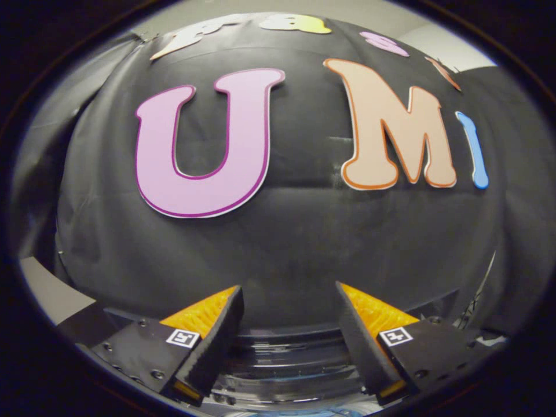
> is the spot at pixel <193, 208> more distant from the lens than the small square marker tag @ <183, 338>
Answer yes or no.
Yes.
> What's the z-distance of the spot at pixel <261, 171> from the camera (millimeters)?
292 millimeters.
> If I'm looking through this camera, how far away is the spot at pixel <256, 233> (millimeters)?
303 millimeters.
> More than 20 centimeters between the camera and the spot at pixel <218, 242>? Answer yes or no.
Yes.
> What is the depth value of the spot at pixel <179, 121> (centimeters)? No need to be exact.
29 centimeters.
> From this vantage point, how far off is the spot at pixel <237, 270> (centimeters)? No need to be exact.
31 centimeters.
